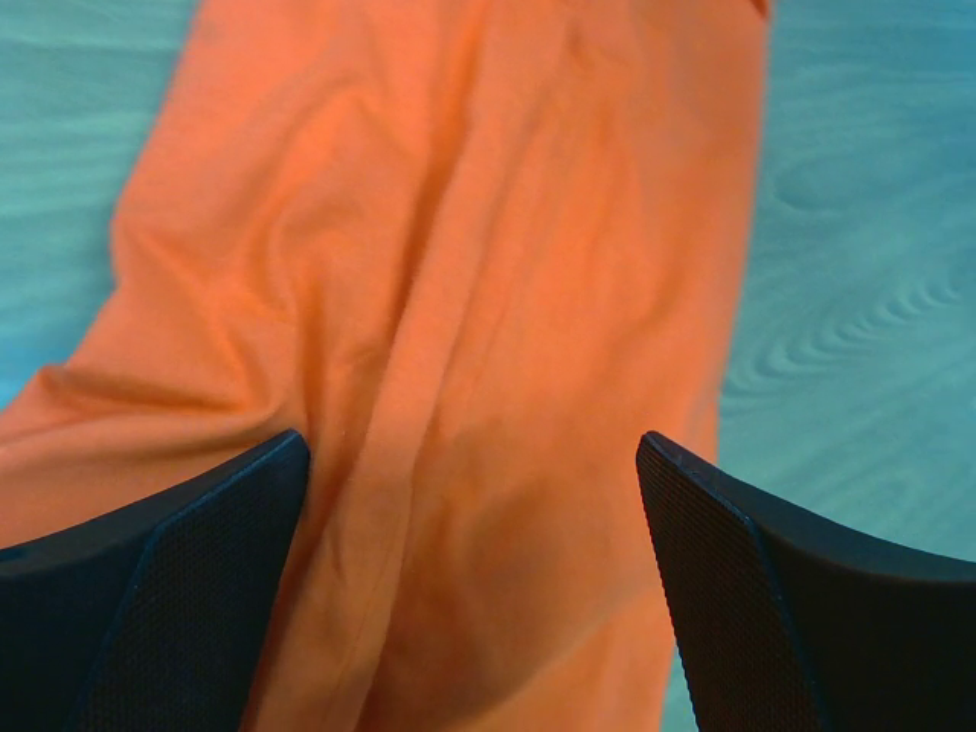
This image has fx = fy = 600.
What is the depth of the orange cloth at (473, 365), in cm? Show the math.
Real span: about 20.2 cm
Opposite edges: (64, 365), (723, 365)
Apparent span = 723 - 64 = 659 px
Distance from the camera = focal length * real span / apparent span = 600 * 20.2 / 659 = 18.4 cm
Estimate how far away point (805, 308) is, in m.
0.26
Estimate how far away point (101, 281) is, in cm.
14.0
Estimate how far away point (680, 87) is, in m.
0.24
